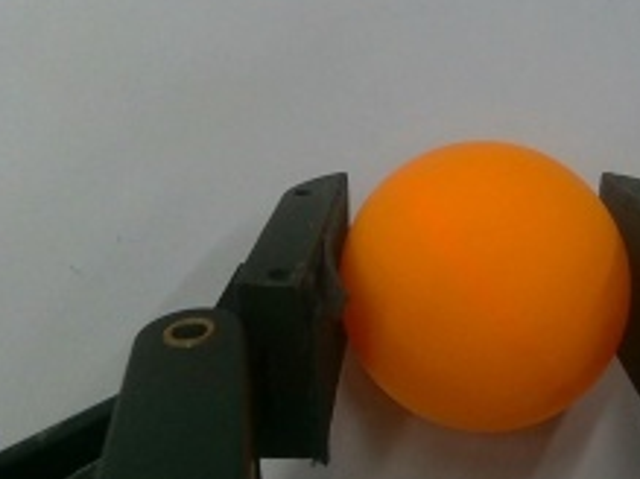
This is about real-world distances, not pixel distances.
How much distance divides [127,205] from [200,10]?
0.053 m

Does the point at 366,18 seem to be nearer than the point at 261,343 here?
No

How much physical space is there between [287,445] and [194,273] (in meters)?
0.044

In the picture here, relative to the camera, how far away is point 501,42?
5.38 inches

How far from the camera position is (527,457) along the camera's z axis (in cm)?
9.6

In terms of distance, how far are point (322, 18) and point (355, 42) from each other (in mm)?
11

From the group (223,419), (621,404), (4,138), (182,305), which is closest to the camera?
(223,419)

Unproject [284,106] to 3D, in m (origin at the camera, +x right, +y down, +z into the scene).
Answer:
(-0.007, -0.028, 0.134)

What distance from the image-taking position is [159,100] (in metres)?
0.138

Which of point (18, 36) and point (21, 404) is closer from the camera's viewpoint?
point (21, 404)

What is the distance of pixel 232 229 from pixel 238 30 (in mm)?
52

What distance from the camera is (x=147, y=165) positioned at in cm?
13.1

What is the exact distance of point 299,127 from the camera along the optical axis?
131 mm

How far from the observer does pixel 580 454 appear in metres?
0.095

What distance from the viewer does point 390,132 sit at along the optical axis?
5.04 inches

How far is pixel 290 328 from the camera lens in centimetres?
7.7

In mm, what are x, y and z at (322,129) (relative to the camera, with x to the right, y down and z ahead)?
(1, -22, 130)

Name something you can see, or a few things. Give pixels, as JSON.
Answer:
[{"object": "ball", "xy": [486, 287]}]
